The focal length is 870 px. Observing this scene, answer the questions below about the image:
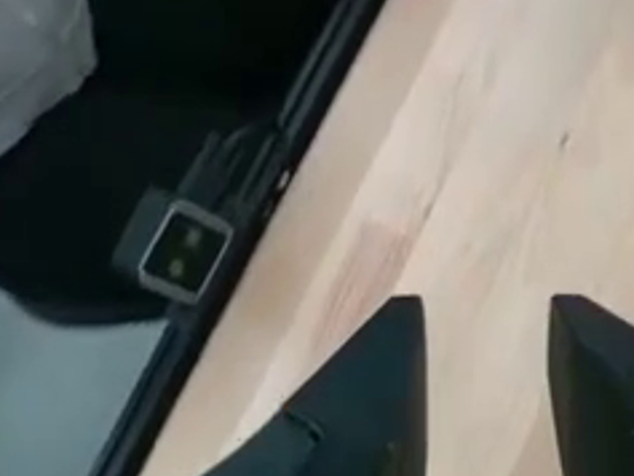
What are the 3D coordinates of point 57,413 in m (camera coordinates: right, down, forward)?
(-0.475, 0.323, 1.680)

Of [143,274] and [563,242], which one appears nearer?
[563,242]

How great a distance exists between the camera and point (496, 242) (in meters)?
0.390

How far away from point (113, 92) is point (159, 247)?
372mm

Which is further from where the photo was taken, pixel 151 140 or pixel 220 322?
pixel 151 140

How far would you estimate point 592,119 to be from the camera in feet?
1.252

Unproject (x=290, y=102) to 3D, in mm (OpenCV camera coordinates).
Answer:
(-14, -78, 495)

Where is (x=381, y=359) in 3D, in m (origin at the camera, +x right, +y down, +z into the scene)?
(0.007, 0.012, 0.085)

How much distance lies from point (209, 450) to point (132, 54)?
1.466 feet

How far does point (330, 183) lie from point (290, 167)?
1.34 inches

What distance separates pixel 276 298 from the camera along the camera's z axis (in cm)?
45.6

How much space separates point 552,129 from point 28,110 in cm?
49.9

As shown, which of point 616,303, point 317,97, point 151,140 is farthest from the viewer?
point 151,140

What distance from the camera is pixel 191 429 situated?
459 millimetres

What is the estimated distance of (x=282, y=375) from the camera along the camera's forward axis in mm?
437

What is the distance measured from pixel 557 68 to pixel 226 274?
20.6 centimetres

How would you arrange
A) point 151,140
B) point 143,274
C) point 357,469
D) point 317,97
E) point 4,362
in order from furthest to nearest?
1. point 4,362
2. point 151,140
3. point 317,97
4. point 143,274
5. point 357,469

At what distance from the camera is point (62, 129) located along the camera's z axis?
0.760 meters

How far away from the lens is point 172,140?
28.60 inches

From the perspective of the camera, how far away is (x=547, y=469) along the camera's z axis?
0.342 metres

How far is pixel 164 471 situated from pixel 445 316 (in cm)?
17.3

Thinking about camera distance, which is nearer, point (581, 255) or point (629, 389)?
point (629, 389)

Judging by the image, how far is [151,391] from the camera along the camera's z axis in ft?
1.571
